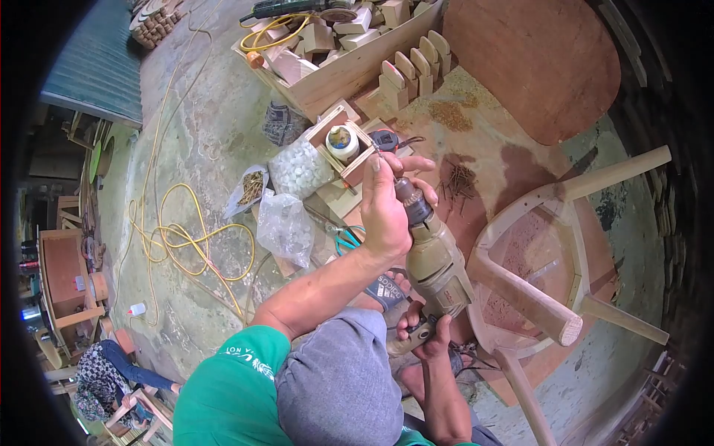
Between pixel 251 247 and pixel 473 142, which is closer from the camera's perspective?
pixel 473 142

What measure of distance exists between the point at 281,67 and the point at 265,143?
27.4 cm

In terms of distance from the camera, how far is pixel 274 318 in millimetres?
294

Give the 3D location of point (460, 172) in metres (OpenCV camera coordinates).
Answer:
(0.258, -0.152, 0.566)

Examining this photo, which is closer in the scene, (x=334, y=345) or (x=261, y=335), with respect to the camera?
(x=334, y=345)

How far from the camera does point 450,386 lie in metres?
0.342

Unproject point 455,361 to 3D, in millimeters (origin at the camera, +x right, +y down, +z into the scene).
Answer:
(264, 385, 545)

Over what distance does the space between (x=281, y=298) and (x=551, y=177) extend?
2.658ft

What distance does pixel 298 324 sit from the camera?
0.310 metres

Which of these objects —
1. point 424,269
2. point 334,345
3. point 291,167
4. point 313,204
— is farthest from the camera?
point 313,204

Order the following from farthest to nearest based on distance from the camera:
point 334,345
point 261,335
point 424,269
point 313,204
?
point 313,204 → point 424,269 → point 261,335 → point 334,345

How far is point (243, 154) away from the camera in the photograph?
0.645 m

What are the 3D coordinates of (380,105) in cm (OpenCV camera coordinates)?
(4.7, -35.6, 58.8)

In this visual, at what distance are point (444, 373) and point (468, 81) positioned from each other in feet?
2.601

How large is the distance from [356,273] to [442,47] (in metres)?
0.632

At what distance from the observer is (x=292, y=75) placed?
0.431 meters

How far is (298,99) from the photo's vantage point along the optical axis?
1.480 ft

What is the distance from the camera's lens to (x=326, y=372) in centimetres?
16.0

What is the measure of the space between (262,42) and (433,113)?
524 millimetres

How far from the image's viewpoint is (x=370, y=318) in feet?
1.116

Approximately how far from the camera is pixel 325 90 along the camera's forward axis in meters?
0.479

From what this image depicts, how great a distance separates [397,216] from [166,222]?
96.6 centimetres

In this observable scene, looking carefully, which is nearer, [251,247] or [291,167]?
[291,167]
